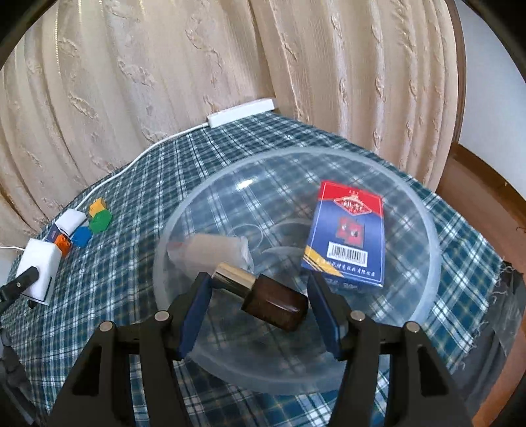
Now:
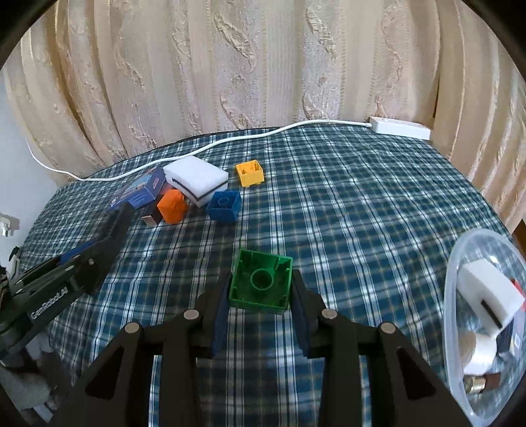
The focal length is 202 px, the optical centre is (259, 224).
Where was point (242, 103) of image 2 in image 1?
[104, 153]
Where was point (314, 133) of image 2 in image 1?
[156, 154]
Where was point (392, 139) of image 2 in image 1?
[224, 127]
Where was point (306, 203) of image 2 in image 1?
[121, 215]
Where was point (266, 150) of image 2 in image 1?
[118, 185]
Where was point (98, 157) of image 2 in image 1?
[31, 228]
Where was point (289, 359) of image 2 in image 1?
[92, 315]
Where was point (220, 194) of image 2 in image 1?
[78, 229]
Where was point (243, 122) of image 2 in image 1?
[110, 167]
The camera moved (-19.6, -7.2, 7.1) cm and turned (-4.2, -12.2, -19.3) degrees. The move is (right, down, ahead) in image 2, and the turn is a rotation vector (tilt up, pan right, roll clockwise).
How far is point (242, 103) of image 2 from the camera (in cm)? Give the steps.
Same point in image 1: (104, 153)
Lens distortion: too large to triangulate
Depth by eye ≈ 36.8 cm
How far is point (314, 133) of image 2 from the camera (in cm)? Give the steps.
Same point in image 1: (156, 154)
Lens distortion: too large to triangulate
Depth by eye ≈ 37.4 cm
